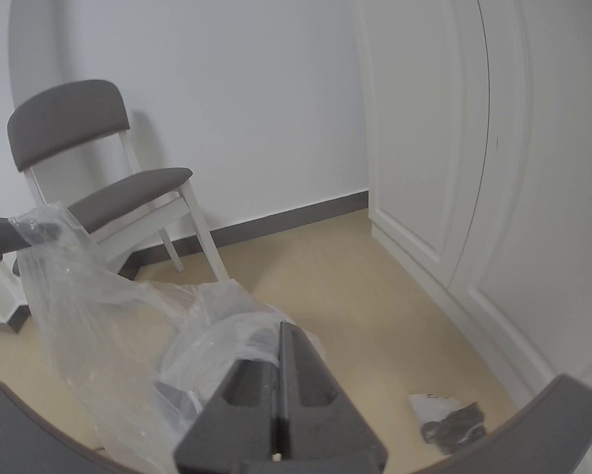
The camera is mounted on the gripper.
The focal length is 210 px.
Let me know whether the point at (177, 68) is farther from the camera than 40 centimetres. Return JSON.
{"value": true}

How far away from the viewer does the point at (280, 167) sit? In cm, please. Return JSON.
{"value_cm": 79.3}

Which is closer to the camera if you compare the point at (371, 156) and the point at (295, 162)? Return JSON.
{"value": "point at (371, 156)"}

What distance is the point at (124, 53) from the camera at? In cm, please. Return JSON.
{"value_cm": 39.9}

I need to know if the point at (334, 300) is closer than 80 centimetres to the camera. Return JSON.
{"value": true}

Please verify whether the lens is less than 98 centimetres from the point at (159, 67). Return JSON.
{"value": true}

